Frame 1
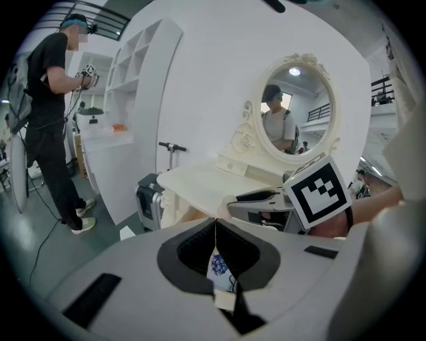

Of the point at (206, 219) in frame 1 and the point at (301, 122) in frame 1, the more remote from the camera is the point at (301, 122) in frame 1.
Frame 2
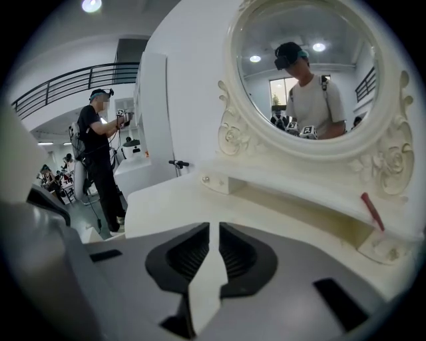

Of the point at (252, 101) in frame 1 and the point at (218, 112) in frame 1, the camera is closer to the point at (252, 101) in frame 1.
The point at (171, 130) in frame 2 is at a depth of 92 cm.
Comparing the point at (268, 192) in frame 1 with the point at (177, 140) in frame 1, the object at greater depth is the point at (177, 140) in frame 1.
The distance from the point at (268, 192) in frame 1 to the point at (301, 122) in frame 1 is 58 cm.
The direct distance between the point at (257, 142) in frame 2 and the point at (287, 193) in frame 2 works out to 19 cm.
